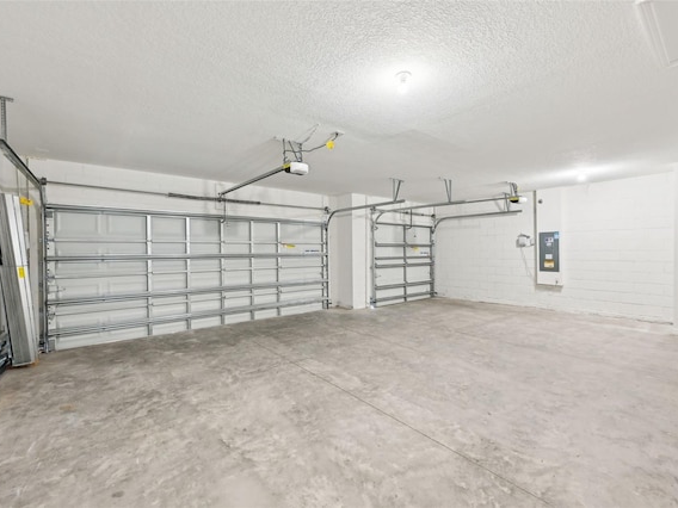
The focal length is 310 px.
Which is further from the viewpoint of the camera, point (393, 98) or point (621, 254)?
point (621, 254)

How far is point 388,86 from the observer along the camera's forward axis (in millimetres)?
2326

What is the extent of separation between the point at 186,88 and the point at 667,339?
21.4ft

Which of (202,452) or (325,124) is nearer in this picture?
(202,452)

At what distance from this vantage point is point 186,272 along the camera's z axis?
5210mm

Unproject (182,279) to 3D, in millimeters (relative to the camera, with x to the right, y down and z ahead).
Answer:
(-2592, 423, 5200)

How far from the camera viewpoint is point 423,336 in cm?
455

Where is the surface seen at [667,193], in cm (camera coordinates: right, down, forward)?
(550, -101, 507)

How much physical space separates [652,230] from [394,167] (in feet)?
15.3

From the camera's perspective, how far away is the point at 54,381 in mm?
3144

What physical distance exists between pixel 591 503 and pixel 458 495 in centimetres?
64

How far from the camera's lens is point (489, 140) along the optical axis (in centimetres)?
351

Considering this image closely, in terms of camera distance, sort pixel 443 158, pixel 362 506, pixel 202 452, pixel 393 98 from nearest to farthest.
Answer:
pixel 362 506
pixel 202 452
pixel 393 98
pixel 443 158

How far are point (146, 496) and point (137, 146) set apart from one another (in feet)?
11.7

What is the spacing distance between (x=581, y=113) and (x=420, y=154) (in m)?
1.69

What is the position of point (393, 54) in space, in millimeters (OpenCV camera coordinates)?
(345, -1259, 1946)

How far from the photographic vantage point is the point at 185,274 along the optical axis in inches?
206

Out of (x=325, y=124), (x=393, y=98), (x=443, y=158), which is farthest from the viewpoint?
(x=443, y=158)

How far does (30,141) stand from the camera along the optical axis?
3499 millimetres

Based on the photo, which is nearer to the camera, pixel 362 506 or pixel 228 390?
pixel 362 506

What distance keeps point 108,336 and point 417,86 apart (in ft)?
16.9

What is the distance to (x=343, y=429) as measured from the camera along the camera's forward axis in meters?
2.21

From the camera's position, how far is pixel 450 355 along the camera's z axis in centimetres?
370
